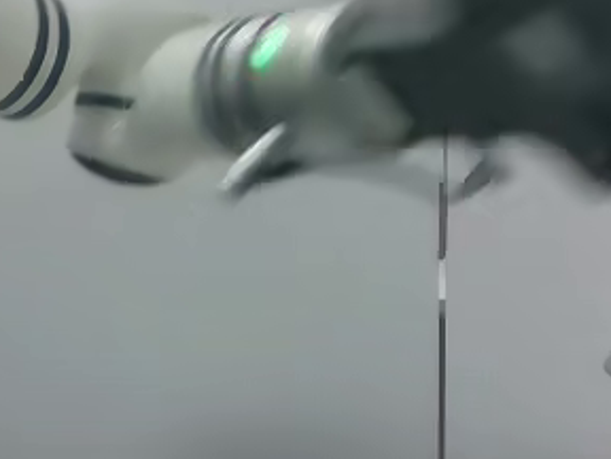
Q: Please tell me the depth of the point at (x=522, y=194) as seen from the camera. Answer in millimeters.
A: 879 mm.
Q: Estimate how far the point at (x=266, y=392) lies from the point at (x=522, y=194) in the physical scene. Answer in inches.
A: 8.6 in.
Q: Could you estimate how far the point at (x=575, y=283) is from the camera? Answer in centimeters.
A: 89.2 cm.
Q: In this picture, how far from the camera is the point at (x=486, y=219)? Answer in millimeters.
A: 882 mm.
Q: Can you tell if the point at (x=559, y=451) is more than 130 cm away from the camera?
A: No.
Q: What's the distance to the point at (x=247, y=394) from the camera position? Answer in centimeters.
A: 89.0 cm.
